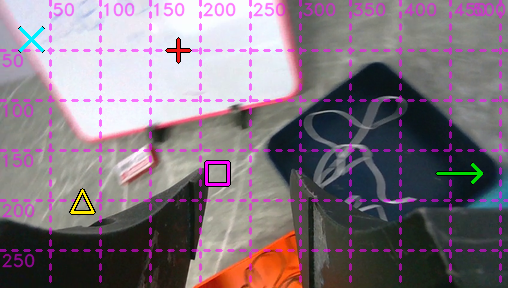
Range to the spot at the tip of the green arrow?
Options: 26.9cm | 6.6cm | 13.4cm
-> 26.9cm
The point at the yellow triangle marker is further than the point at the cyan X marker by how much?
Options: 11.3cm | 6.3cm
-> 6.3cm
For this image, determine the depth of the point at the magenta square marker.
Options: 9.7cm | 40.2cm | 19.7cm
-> 40.2cm
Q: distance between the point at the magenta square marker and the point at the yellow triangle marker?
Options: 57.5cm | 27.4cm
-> 27.4cm
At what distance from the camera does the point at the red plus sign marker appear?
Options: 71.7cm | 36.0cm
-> 36.0cm
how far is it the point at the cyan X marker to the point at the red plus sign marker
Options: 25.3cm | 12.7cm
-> 25.3cm
